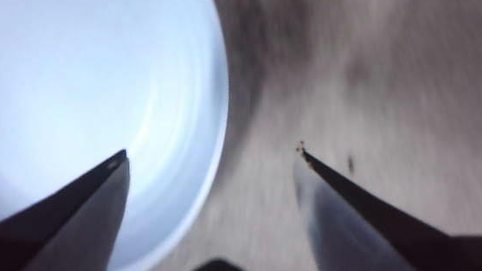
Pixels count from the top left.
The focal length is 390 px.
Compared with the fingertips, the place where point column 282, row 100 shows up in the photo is higher.
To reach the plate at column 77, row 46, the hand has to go left.
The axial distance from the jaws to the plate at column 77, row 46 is 80 millimeters.
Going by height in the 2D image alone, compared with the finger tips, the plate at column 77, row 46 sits higher.
